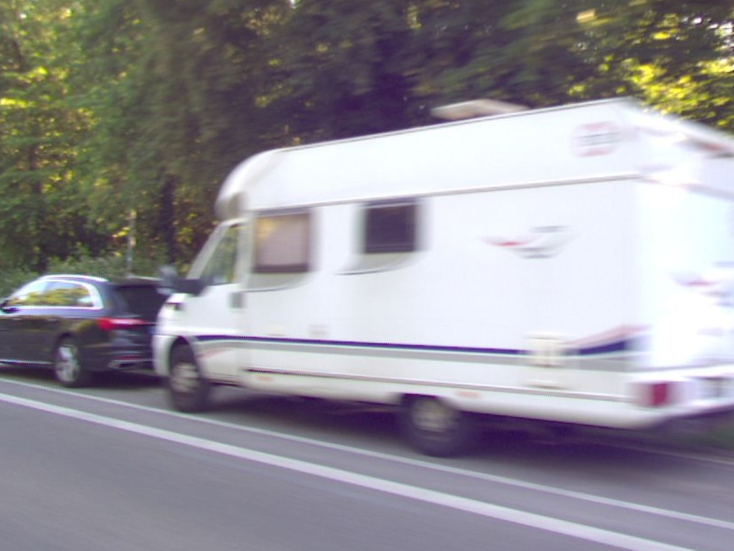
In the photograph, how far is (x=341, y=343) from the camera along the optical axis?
8337 mm

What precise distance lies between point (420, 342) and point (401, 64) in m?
10.1

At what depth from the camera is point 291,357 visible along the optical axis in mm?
8810

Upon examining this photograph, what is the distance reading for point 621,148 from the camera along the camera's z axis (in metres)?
6.27

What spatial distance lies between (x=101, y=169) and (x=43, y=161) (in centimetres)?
1374

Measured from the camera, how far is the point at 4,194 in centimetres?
3488

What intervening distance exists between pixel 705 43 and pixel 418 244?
28.9 feet

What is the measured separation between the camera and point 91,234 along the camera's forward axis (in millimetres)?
34842

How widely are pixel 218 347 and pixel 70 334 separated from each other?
157 inches

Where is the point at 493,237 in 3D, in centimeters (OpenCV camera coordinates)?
(98, -28, 710)

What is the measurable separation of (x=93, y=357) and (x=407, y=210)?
5.26 metres

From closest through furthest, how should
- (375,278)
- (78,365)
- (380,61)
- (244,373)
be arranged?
(375,278) → (244,373) → (78,365) → (380,61)

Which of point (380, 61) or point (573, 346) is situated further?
point (380, 61)

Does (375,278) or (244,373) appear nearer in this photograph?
(375,278)

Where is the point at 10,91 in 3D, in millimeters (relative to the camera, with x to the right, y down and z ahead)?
(-12548, -6448, 35317)

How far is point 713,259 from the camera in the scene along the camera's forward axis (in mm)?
6828

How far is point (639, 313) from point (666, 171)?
39.6 inches

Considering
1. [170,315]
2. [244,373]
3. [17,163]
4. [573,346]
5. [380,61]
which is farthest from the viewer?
[17,163]

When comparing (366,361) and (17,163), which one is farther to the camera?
(17,163)

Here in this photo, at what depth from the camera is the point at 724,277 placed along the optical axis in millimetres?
6930

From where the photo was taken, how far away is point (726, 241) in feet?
23.0

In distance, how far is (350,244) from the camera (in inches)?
326

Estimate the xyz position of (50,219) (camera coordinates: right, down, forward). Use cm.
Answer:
(-1068, -191, 3386)
